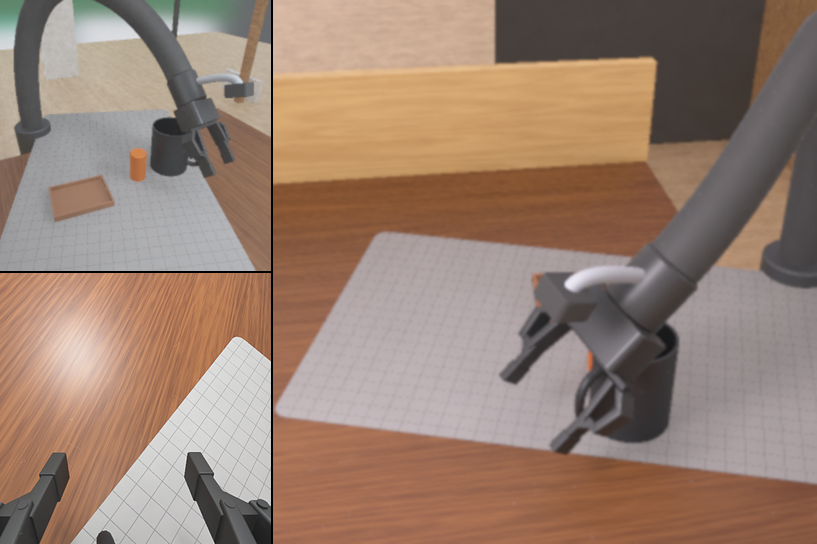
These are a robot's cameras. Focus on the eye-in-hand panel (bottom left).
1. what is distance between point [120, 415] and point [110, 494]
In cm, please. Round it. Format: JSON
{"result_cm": 8}
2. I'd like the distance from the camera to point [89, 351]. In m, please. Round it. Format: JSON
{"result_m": 0.21}
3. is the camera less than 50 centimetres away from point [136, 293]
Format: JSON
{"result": true}
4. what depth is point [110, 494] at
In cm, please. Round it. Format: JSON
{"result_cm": 16}
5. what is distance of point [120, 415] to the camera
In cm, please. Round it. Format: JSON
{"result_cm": 19}
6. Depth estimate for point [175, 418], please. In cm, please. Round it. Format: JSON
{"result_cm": 21}
